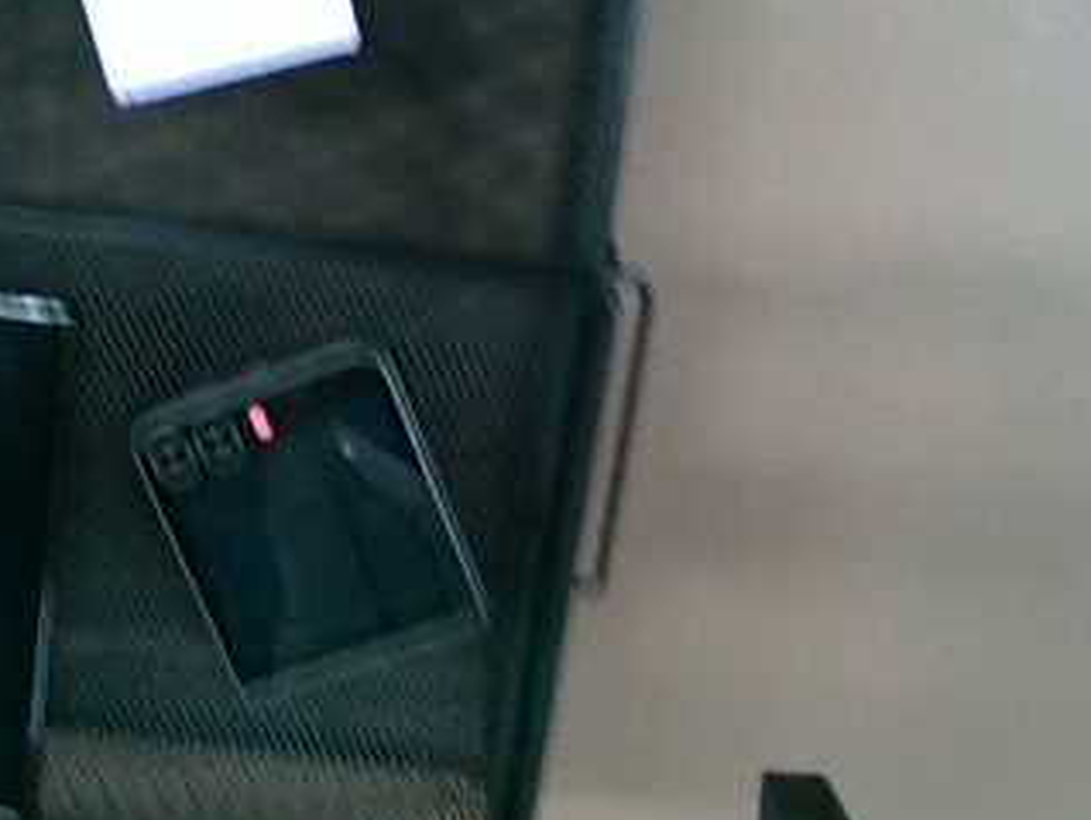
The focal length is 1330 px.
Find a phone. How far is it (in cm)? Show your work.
Pixel: (296, 488)
Edges: (252, 373), (360, 662)
Apparent size = √((360 - 252)² + (662 - 373)²) = 309 px
Physical size ≈ 8.4 cm
Distance from the camera = focal length × physical size / apparent size = 1330 × 8.4 / 309 = 36.2 cm
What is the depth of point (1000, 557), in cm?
51.0
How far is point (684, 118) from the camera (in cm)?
46.9
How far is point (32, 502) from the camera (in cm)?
36.9
